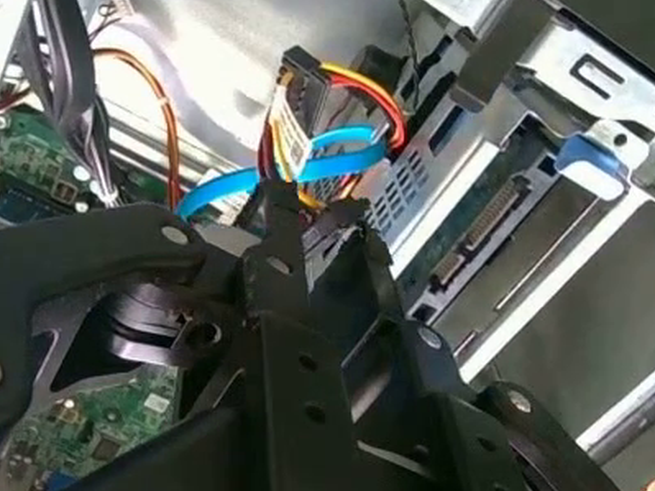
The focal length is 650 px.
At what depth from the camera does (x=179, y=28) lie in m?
0.298

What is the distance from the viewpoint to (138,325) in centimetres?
10.5

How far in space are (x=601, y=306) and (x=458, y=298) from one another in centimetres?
9.1

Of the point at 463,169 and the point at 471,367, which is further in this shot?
the point at 471,367

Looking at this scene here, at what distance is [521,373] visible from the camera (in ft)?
0.926

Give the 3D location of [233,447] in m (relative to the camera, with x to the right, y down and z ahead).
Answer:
(-0.011, 0.025, 0.078)

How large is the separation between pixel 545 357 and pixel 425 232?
0.382 ft

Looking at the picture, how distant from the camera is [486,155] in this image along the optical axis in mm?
179

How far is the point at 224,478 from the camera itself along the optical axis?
72mm

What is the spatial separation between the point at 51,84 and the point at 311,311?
0.140m

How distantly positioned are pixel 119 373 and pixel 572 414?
195 millimetres

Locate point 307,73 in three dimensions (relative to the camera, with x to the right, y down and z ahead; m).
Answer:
(-0.006, -0.048, 0.183)

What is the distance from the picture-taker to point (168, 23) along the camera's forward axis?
29.6 centimetres

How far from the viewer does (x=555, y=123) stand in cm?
17.1

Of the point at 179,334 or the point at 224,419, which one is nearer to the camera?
the point at 224,419

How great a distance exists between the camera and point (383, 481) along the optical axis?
0.281 ft

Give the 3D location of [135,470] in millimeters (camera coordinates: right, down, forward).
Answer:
(-21, 24, 67)

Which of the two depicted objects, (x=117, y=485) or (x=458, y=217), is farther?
(x=458, y=217)

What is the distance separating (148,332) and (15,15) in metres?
0.084

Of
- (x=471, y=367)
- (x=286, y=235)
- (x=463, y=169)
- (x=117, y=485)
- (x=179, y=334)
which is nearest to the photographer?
(x=117, y=485)

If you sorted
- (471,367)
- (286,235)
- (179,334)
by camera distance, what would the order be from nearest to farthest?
1. (179,334)
2. (286,235)
3. (471,367)

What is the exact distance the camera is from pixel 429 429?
3.86 inches

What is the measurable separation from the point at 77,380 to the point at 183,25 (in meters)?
0.236
